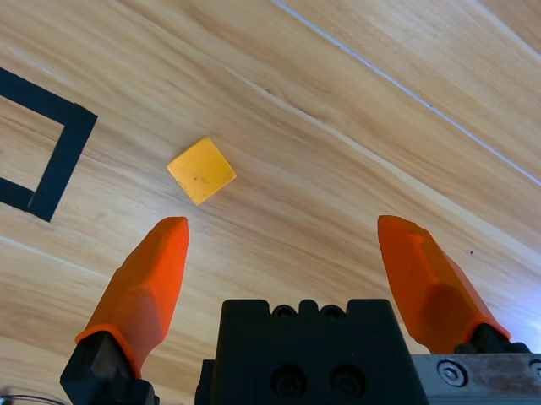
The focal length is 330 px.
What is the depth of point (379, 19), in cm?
29.3
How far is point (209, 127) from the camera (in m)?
0.29
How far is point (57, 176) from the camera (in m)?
0.28
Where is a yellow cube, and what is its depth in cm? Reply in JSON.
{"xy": [201, 170], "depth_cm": 28.9}
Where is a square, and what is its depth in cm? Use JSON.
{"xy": [59, 160], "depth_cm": 27.5}
